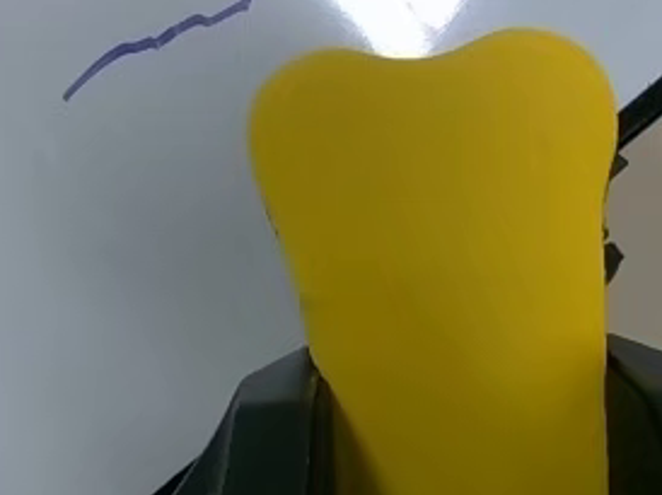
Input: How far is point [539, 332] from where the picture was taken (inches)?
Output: 3.4 inches.
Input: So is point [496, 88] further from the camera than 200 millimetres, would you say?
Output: No.
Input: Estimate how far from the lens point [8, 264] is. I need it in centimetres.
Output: 19.5 centimetres.
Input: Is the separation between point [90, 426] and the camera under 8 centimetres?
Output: No.
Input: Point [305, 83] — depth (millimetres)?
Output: 92 millimetres.
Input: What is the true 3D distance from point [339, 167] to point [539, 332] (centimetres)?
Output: 2.4 centimetres.
